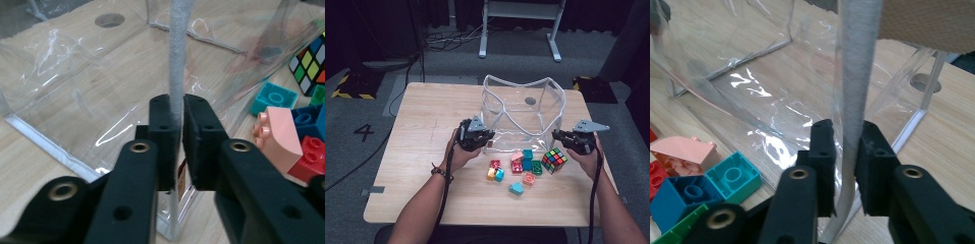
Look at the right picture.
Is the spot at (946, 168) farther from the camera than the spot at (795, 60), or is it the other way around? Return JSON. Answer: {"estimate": "spot at (795, 60)"}
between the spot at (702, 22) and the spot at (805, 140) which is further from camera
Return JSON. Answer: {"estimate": "spot at (702, 22)"}
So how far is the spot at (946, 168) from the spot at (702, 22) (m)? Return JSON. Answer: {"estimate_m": 0.456}
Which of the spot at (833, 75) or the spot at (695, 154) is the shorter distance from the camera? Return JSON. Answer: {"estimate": "spot at (695, 154)"}
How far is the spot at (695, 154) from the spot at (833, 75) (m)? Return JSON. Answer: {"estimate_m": 0.205}
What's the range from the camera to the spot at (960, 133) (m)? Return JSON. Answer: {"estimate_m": 0.251}
